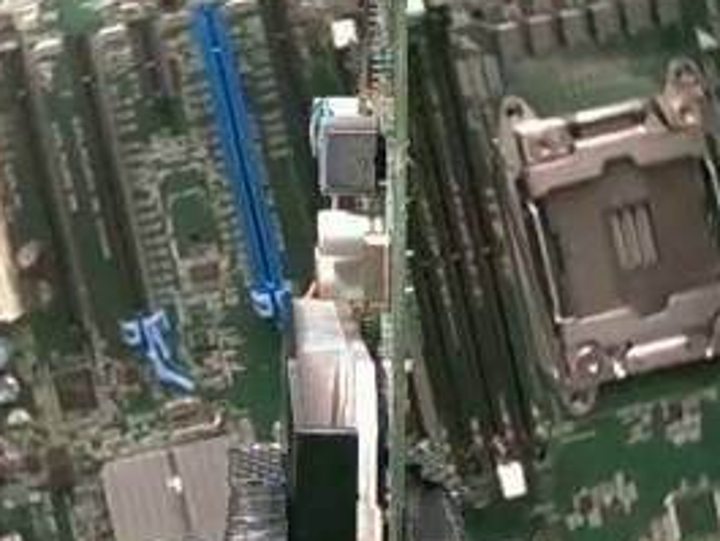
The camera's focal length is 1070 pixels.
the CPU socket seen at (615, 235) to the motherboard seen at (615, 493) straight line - 83 mm
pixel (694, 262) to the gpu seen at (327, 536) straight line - 250 mm
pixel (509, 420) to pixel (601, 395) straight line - 31 mm
